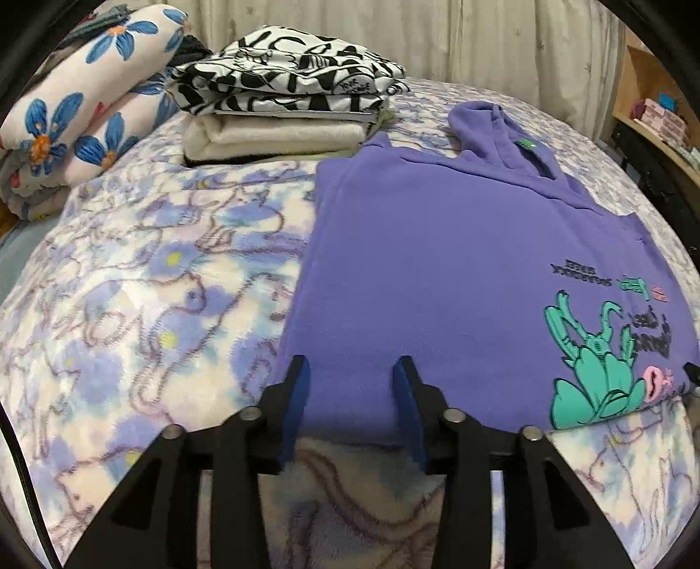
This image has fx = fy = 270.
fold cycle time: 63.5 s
Q1. Is the surface at (411, 479) further back in the scene than the purple hoodie near (438, 272)? True or false?
A1. false

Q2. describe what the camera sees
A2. A garment is laid out on a patterned fleece cover in front of the gripper, with folded fabrics behind it and a curtain at the back.

Q3. i need the depth for the floral fleece blanket near (145, 307)
Answer in centimetres. Tell me briefly.
A3. It's 15.2 centimetres away.

Q4. Judging from the image, how far is the surface at (411, 479) from the floral fleece blanket near (145, 307)? Answer in centimetres. Tell me briefly.
A4. About 19.5 centimetres.

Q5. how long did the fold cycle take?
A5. 63.5 s

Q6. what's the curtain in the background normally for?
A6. It's used to block light and give privacy.

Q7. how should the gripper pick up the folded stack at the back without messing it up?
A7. support it from below, keep it level

